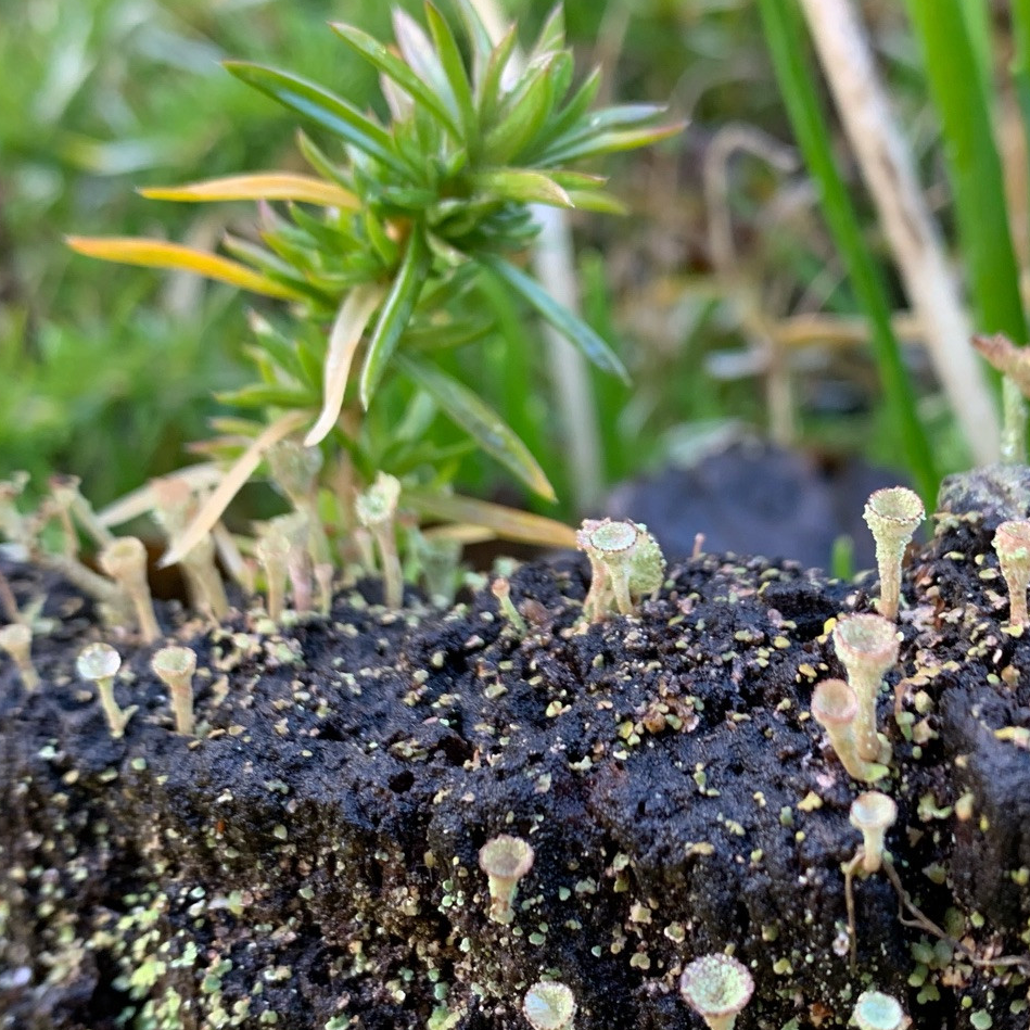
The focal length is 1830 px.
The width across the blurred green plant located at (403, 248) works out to 3.9 centimeters.
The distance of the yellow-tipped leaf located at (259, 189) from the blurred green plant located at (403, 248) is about 1.2 centimeters.
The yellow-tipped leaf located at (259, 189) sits 14.1 centimeters from the camera.
